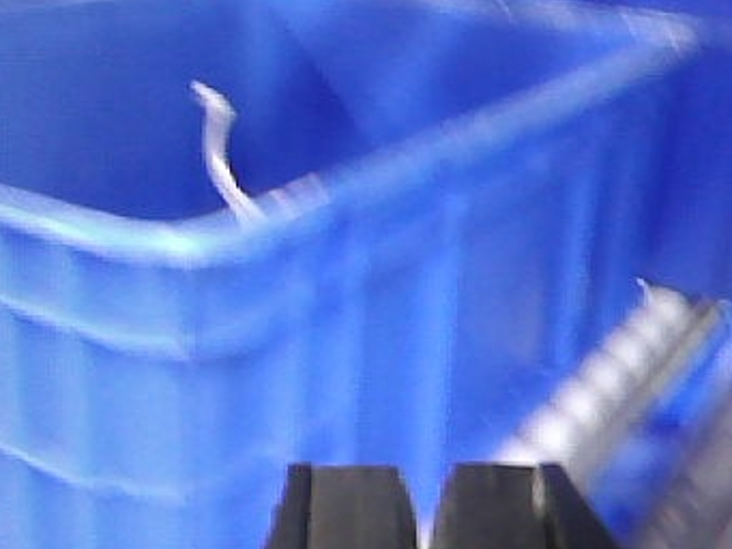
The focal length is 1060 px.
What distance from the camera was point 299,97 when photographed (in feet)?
2.36

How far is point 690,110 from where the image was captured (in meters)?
0.60

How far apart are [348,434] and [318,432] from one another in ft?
0.06

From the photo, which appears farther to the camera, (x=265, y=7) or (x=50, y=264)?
(x=265, y=7)

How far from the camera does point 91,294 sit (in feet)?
0.89

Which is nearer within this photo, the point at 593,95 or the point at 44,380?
the point at 44,380

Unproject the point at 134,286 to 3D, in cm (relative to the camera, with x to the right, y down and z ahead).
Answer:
(-5.7, 0.3, 26.6)

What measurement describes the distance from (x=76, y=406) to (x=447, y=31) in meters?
0.42

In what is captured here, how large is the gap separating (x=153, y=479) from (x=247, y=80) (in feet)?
1.52

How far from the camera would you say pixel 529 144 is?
0.41 meters

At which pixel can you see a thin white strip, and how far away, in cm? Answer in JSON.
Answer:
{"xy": [217, 144], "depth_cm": 71.0}

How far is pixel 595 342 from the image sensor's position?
1.882ft

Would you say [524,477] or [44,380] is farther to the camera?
[44,380]

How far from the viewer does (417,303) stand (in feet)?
1.21

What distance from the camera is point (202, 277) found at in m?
0.27

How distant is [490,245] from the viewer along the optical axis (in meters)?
0.41

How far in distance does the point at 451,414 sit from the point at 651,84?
20.9cm

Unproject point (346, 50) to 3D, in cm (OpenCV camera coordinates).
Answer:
(-1.2, -14.7, 69.1)

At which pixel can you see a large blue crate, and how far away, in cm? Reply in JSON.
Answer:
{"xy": [168, 357], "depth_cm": 27.5}
